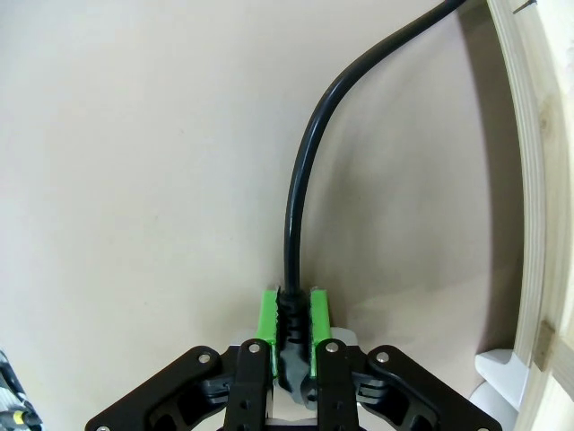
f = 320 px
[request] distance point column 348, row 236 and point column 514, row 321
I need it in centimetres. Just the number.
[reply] 11.5
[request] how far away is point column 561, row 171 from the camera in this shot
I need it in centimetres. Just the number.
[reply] 7.6
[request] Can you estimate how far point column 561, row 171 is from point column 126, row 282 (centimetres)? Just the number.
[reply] 21.2
